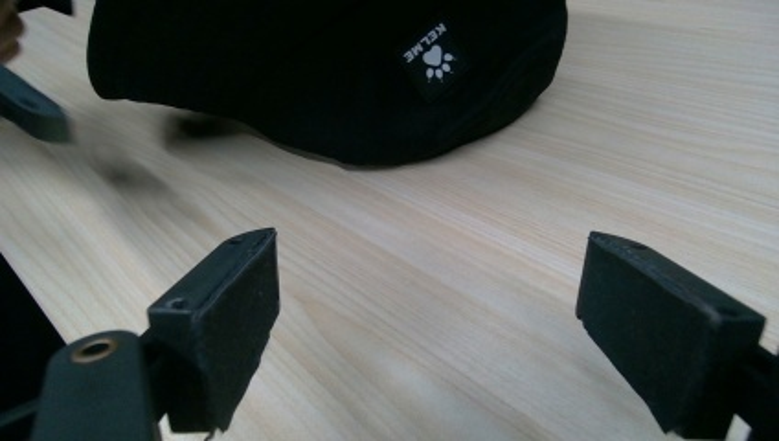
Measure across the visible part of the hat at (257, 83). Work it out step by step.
Real size ≈ 24.1 cm
Opposite edges: (92, 83), (550, 83)
Apparent size = 550 − 92 = 458 px
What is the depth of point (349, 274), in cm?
16.5
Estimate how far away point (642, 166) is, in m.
0.195
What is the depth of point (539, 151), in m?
0.210
